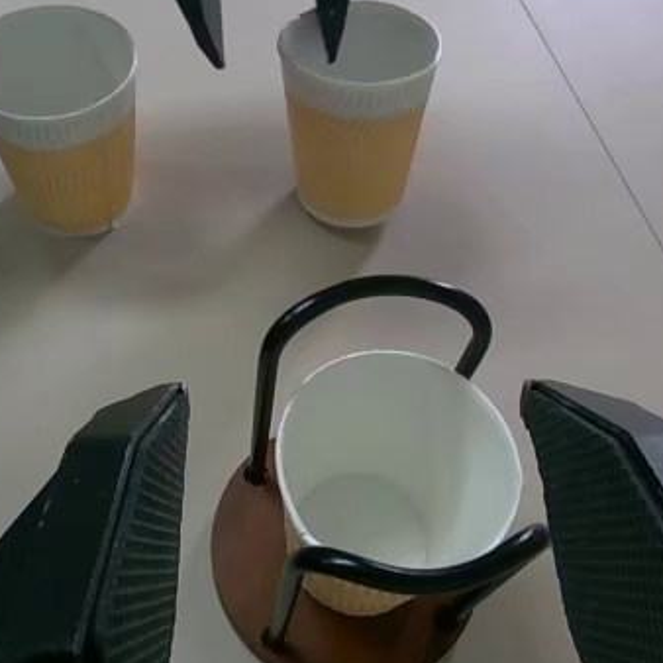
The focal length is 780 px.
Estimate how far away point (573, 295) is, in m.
0.39
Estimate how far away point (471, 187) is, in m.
0.42
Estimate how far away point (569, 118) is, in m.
0.46
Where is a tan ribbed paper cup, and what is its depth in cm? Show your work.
Position in the image: (46, 73)
Edges: (47, 6), (47, 226)
Size in the image = 226 − 6 = 220 px
Actual size ≈ 9.9 cm
Depth = focal length × actual size / size in the image = 780 × 9.9 / 220 = 35.1 cm
